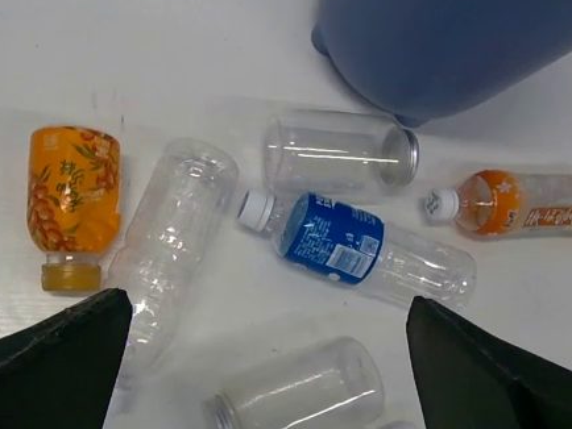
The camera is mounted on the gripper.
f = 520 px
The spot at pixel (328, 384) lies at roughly 43.4 cm from the camera.
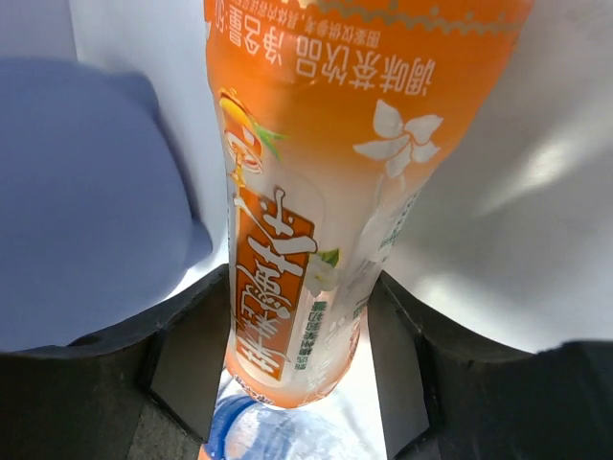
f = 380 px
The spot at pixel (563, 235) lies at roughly 10.4 cm from the camera.
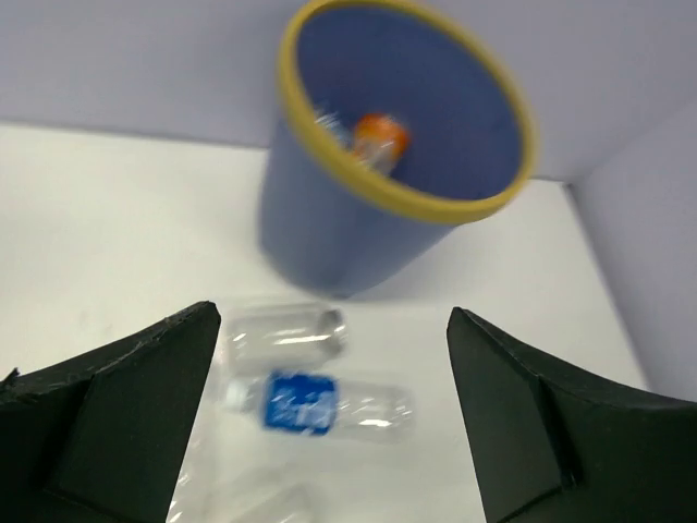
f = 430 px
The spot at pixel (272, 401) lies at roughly 42.3 cm from the camera.
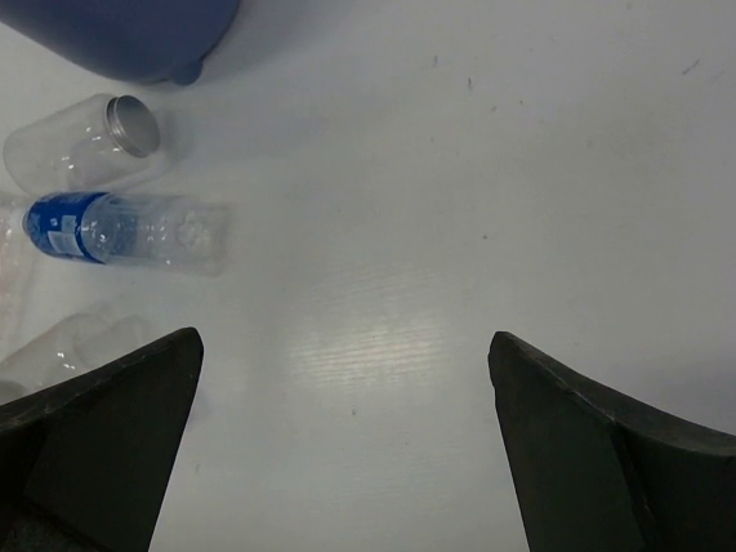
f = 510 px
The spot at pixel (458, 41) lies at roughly 39.6 cm from the camera.
